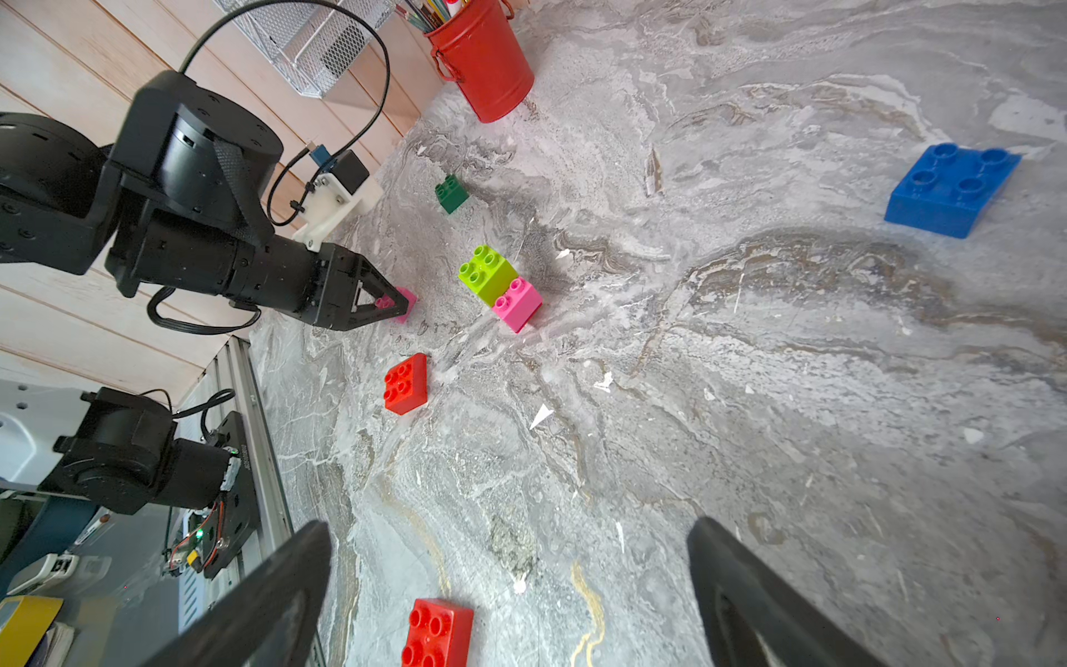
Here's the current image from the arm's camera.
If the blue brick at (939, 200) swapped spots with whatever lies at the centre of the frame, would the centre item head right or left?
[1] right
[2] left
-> 1
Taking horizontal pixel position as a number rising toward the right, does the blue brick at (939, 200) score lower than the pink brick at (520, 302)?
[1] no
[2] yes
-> 1
